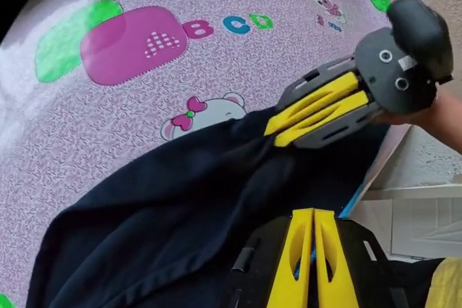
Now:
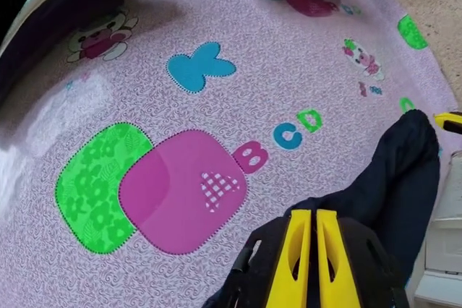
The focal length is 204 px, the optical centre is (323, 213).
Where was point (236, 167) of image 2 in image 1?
[182, 32]
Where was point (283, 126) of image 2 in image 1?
[233, 17]
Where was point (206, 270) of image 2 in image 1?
[122, 103]
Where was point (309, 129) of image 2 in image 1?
[258, 26]
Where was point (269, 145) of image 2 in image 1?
[217, 26]
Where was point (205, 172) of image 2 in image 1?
[155, 31]
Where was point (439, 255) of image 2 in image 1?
[406, 238]
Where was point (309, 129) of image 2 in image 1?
[259, 26]
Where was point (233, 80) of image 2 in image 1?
out of view
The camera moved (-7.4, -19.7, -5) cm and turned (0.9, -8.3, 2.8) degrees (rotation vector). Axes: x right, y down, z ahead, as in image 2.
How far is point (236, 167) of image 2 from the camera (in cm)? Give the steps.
Same point in image 1: (182, 32)
Lens distortion: too large to triangulate
Depth by eye: about 27.4 cm
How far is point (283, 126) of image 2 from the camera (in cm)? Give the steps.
Same point in image 1: (233, 17)
Lens distortion: too large to triangulate
Depth by eye: about 32.3 cm
